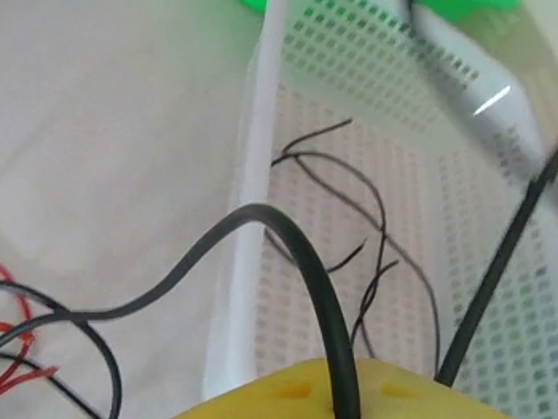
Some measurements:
**Question:** Work out how far point column 58, row 402 is from the camera's viewpoint. (in millimeters)
**Answer:** roughly 320 mm

**Question:** Work out how far point column 357, row 228 is from the camera's viewpoint. (in millimeters)
**Answer:** roughly 478 mm

**Question:** Work out how far point column 399, row 160 is from the camera's viewpoint. (in millimeters)
**Answer:** roughly 546 mm

**Question:** Work out how far point column 394, row 276 is from the camera's viewpoint. (in millimeters)
**Answer:** roughly 478 mm

